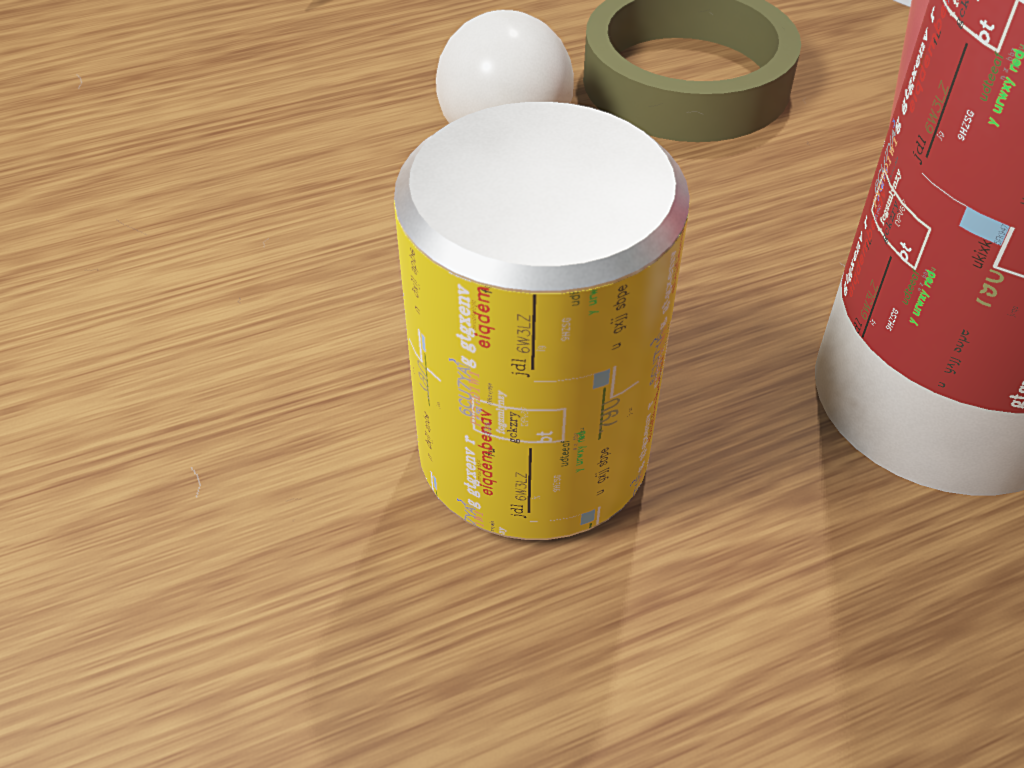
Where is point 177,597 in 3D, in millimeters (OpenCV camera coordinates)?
(-97, 62, 310)

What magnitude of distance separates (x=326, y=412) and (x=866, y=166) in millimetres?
252

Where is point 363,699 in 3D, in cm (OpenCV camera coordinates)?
(-4.0, 8.6, 28.9)

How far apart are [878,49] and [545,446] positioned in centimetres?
33.2

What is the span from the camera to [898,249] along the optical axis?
0.30 m

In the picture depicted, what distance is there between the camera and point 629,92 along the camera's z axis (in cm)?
45.4

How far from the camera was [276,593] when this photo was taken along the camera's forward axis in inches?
12.23

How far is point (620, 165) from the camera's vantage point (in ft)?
0.88

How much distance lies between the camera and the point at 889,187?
0.969ft

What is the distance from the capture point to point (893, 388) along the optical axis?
1.052ft

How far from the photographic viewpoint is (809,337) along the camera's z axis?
1.251 ft

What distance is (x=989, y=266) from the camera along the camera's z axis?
0.27m

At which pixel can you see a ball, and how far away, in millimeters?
(502, 65), 411 millimeters

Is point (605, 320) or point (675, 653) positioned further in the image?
point (675, 653)

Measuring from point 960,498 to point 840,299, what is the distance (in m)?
0.07

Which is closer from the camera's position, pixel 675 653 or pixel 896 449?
pixel 675 653

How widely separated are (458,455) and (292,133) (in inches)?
8.79

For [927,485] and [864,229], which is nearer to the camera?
[864,229]
